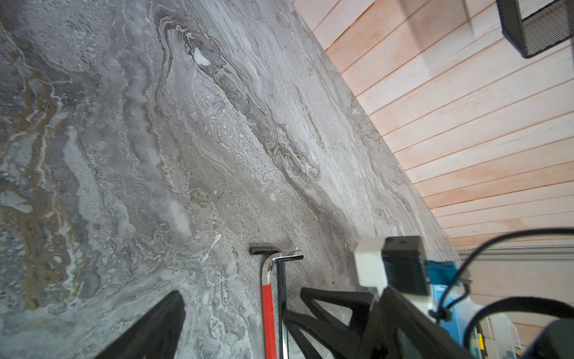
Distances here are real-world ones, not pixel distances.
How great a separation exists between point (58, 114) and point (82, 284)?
118 mm

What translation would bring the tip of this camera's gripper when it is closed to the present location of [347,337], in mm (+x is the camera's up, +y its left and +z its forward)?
(-69, -56, 75)

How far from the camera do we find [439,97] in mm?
488

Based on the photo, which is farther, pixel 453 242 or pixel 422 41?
pixel 453 242

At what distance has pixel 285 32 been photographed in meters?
0.379

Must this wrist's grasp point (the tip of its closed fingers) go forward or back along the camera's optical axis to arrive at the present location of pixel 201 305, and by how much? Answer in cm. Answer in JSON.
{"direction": "forward", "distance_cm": 8.7}

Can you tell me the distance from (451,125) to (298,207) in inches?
19.95

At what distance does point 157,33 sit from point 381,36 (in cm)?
44.8

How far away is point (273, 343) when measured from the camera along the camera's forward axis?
206 mm

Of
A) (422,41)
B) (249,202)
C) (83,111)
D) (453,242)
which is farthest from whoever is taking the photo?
(453,242)

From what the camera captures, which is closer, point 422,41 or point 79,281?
point 79,281

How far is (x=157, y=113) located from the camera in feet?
0.646

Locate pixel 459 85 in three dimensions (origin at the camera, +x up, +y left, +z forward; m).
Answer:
(0.212, -0.407, 0.459)

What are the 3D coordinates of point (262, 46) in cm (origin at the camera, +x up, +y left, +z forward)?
(20.9, 3.0, 32.5)

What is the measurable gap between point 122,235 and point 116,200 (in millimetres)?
27

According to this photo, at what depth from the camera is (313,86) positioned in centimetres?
39.6

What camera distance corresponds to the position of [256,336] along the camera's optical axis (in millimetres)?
205

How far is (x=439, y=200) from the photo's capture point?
689 mm

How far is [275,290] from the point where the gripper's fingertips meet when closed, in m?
0.151

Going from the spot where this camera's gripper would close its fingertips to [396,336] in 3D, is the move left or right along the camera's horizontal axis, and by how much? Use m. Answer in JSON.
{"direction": "right", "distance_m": 0.048}

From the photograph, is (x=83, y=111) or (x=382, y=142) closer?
(x=83, y=111)

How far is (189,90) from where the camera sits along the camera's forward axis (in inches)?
8.84

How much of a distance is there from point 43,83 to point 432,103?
0.665 meters

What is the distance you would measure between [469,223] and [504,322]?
1.359ft

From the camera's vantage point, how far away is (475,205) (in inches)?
25.81

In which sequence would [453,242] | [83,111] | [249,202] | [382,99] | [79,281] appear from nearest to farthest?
[79,281] < [83,111] < [249,202] < [382,99] < [453,242]

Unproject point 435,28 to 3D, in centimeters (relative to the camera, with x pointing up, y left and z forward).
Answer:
(29.7, -31.4, 40.9)
